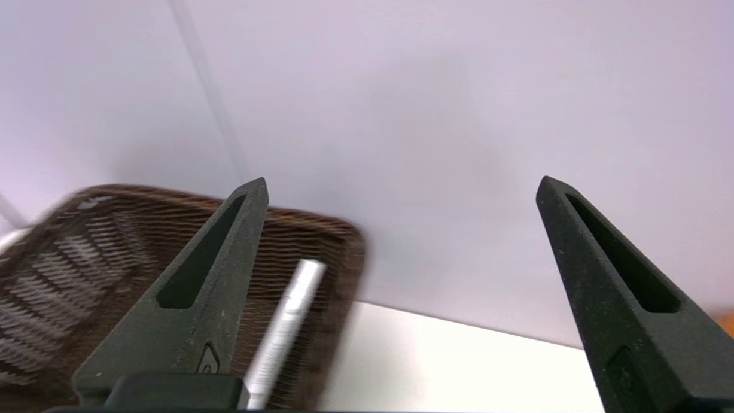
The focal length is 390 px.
estimated depth of pixel (514, 304) - 31.2 cm
larger camera distance pixel (494, 184) or pixel (422, 352) - Pixel (422, 352)
camera-to-pixel (722, 42) distance - 16.5 cm
measured depth of pixel (426, 31) - 20.1 cm
pixel (722, 42) distance from pixel (422, 352) - 27.7 cm
